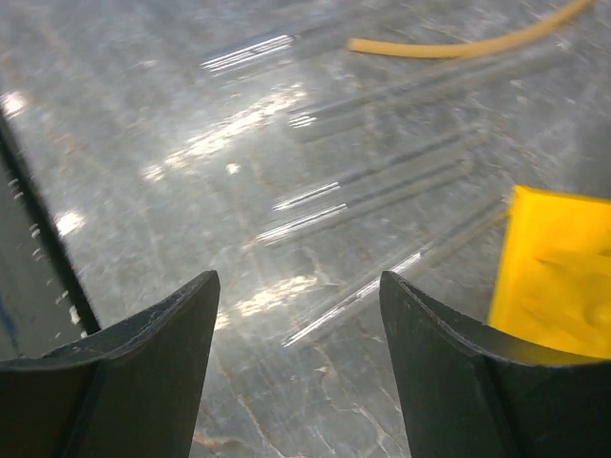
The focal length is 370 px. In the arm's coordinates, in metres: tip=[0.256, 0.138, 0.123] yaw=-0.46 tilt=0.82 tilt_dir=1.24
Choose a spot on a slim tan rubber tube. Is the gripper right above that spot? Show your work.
Slim tan rubber tube: at (533, 32)
Where the gripper would land: (321, 251)
Gap right in the picture ≈ 0.133 m
Gap up in the picture ≈ 0.139 m
Picture right, in the arm's axes = (cos(yaw), sin(yaw)) = (cos(-0.46), sin(-0.46)) = (0.896, -0.444)
Picture up, in the arm's axes = (-sin(yaw), cos(yaw)) = (0.444, 0.896)
Move = gap right × picture right + gap up × picture up = 0.133 × (0.896, -0.444) + 0.139 × (0.444, 0.896) = (0.181, 0.065) m
Goal = tip + move = (0.256, 0.138) + (0.181, 0.065) = (0.437, 0.203) m
Distance to move = √(0.181² + 0.065²) = 0.192 m
Lined up (within 0.02 m)? 0.192 ≥ 0.02, so no
